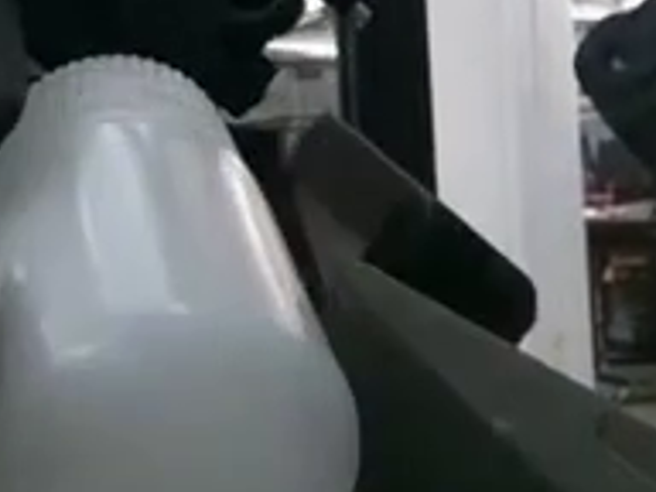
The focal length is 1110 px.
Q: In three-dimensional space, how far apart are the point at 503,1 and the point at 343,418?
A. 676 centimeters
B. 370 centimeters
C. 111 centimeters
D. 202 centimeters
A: B
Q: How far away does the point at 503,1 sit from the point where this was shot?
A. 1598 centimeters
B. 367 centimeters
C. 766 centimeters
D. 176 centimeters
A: B
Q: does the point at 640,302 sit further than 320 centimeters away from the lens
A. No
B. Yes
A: B
